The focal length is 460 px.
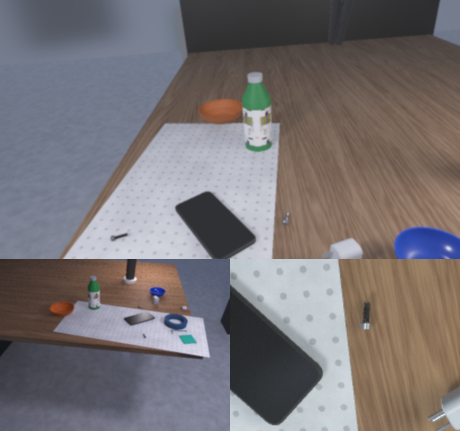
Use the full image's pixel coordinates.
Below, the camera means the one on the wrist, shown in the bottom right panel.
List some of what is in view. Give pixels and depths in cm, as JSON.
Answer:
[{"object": "bolt", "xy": [366, 317], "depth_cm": 39.1}, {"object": "phone", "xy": [235, 342], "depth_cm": 41.6}]

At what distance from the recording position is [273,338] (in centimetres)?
40.8

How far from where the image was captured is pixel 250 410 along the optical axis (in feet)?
1.419

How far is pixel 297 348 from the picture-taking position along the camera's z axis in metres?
0.407

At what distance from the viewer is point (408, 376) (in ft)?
1.306
